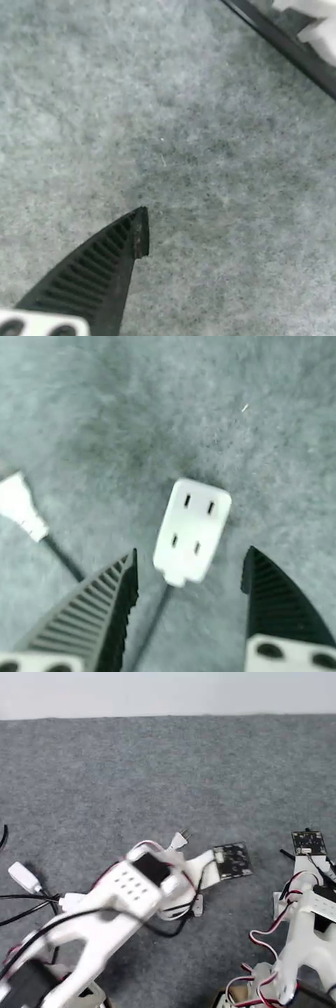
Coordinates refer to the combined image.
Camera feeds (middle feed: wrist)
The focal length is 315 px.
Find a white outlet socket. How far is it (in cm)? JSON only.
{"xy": [193, 527], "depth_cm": 15.9}
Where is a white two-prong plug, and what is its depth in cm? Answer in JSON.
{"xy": [15, 505], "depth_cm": 18.7}
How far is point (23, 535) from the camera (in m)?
0.198
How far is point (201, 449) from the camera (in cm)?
17.0
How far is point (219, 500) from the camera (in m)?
0.155
